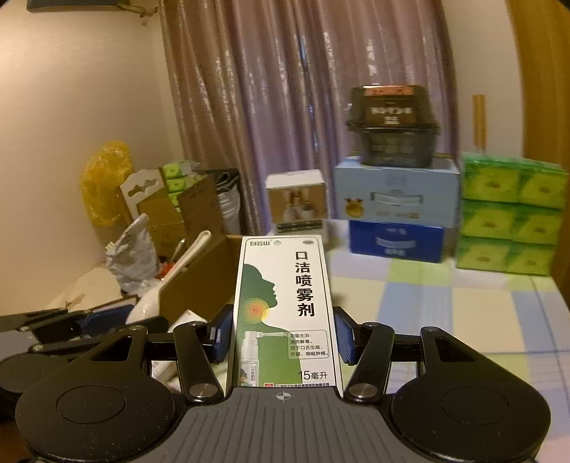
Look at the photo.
Prompt: I need to know if the checked tablecloth located at column 447, row 311 is closer than 0.6 feet to the camera.
Response: No

Prompt: What's the distance between point column 205, row 68 and the checked tablecloth located at column 447, row 311? Tell me briefly.
Response: About 6 feet apart.

Prompt: how far apart point column 256, row 79 and point column 166, row 189
Tell me briefly.
Response: Best guess: 3 feet.

Prompt: Depth ordering question: point column 204, row 84 in front of point column 225, row 27 relative to the camera?
Response: No

Prompt: what's the real distance point column 204, row 84 to point column 356, row 17
Tell me briefly.
Response: Best guess: 4 feet.

